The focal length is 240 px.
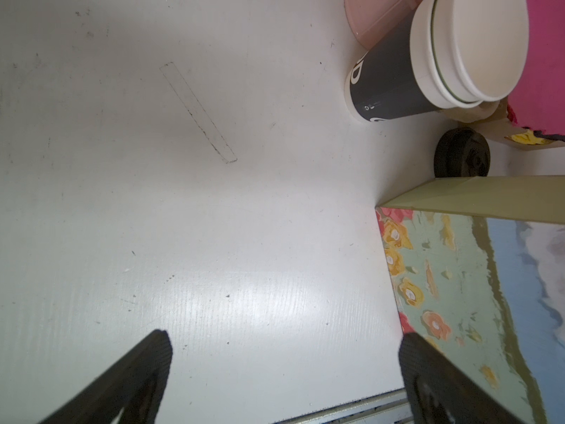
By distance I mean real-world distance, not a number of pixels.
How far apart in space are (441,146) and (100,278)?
40.3 centimetres

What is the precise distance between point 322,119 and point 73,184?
0.745 ft

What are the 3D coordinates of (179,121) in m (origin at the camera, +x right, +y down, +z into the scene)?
(-0.088, -0.072, 0.205)

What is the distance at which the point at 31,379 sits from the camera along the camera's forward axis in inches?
7.08

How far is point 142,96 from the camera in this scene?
0.193m

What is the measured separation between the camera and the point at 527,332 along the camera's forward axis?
0.164m

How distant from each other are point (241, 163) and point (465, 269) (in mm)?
215

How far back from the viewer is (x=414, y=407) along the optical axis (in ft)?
0.273

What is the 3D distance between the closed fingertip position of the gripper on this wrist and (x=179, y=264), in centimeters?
15.1

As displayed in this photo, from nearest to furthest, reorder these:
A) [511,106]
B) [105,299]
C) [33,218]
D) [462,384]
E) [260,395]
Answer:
[462,384], [33,218], [105,299], [260,395], [511,106]

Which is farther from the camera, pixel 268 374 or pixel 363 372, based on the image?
pixel 363 372

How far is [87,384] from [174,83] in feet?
0.790

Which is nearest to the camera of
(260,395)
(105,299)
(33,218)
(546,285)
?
(546,285)

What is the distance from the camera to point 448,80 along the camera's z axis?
0.532 ft

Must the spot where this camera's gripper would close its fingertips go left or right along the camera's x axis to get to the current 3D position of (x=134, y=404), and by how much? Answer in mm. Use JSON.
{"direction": "left", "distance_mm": 50}

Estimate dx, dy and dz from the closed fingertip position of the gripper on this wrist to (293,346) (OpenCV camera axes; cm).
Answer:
(1.2, 9.0, 17.0)

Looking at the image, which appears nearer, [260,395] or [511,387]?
[511,387]

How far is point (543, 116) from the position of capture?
13.14 inches

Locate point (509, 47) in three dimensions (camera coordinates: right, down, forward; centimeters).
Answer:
(16.6, -11.3, 17.0)

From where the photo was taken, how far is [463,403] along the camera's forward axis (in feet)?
0.199

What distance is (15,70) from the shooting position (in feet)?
0.540

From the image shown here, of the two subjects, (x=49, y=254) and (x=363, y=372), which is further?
(x=363, y=372)

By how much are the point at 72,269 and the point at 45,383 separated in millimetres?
83

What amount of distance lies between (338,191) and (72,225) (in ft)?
0.800

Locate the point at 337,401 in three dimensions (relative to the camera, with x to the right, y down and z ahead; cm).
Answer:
(6.9, 22.1, 29.3)

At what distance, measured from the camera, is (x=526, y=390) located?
0.575 ft

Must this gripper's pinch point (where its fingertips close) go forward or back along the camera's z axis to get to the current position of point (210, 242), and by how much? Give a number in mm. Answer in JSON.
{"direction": "forward", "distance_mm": 128}
